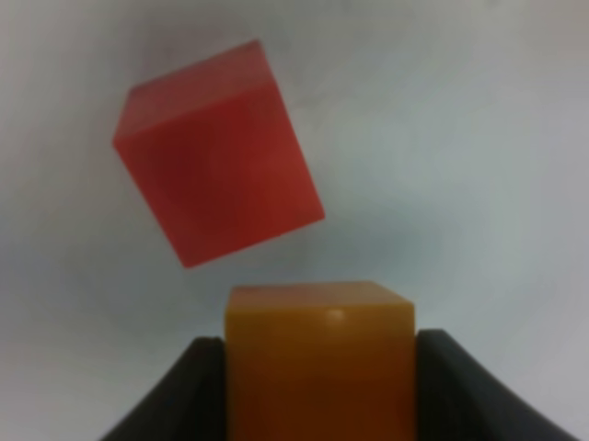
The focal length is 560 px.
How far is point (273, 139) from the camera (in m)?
0.13
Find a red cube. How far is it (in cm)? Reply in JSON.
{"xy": [217, 164], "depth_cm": 13.4}
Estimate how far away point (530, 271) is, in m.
0.23
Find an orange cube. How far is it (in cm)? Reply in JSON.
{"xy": [317, 353], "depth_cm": 11.7}
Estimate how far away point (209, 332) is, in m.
0.21
